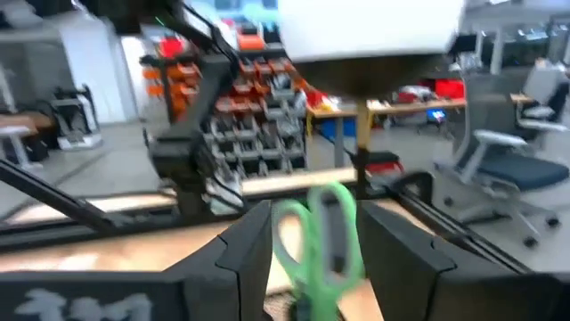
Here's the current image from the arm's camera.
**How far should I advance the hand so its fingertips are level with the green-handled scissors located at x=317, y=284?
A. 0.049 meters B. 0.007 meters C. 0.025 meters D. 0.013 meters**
A

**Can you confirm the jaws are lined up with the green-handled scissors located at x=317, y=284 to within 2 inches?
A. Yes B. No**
B

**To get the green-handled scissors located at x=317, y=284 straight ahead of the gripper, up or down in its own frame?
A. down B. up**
A

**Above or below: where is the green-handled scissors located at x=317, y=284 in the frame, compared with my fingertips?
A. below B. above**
A

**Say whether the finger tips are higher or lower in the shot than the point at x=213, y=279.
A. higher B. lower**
A

